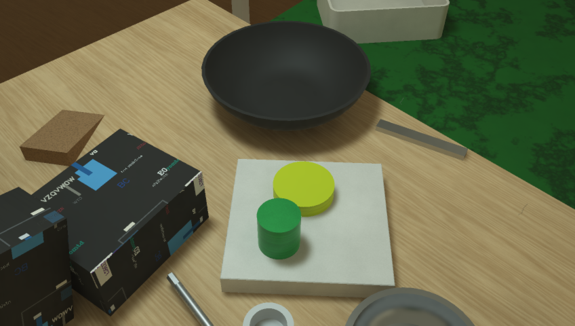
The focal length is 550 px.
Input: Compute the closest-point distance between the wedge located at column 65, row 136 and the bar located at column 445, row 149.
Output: 9.6 inches
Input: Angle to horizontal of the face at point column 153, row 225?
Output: 90 deg
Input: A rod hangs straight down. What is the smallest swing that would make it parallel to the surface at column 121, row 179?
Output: 90 deg
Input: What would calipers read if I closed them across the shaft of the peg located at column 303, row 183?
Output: 1.8 inches
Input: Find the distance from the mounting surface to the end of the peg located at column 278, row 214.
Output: 1.2 inches
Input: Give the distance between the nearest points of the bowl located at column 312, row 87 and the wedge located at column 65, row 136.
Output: 3.9 inches
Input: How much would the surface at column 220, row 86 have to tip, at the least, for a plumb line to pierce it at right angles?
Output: 48 deg
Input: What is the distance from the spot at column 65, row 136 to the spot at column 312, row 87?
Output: 8.8 inches
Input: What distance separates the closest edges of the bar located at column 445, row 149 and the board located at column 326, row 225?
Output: 2.0 inches
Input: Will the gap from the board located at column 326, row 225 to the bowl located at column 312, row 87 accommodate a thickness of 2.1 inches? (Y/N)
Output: N
